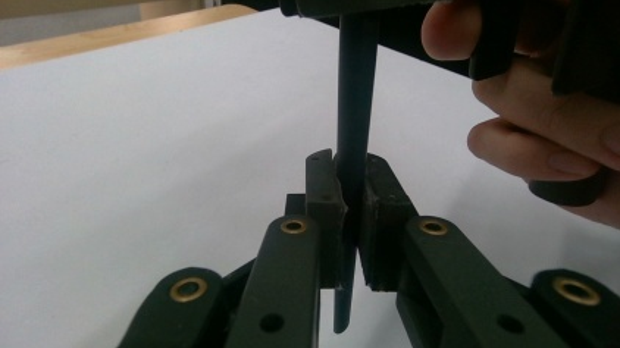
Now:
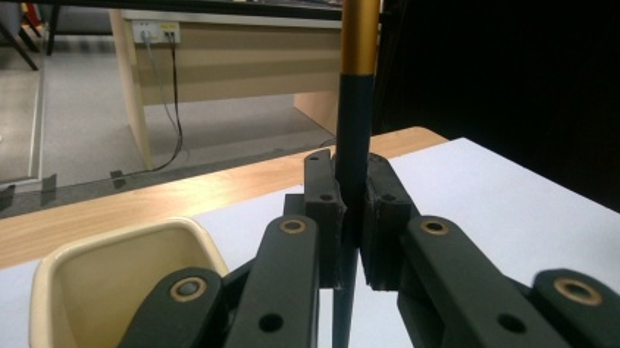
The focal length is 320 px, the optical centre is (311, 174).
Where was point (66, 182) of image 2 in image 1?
out of view
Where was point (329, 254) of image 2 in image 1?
on the gripper
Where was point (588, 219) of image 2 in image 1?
[399, 74]
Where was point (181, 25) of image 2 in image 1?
out of view
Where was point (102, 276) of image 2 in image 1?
out of view
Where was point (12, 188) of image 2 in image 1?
out of view
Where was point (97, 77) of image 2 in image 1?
out of view
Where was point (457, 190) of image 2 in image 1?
[249, 60]
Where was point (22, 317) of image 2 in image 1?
out of view
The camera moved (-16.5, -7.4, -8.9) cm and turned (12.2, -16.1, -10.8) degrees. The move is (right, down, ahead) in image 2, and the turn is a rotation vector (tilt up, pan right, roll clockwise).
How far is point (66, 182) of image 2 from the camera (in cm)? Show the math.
Same point in image 1: out of view, so can't triangulate
Estimated depth: about 146.3 cm
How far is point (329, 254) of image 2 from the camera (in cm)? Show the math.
Same point in image 1: it moves with the camera, so can't triangulate
Estimated depth: about 8.2 cm
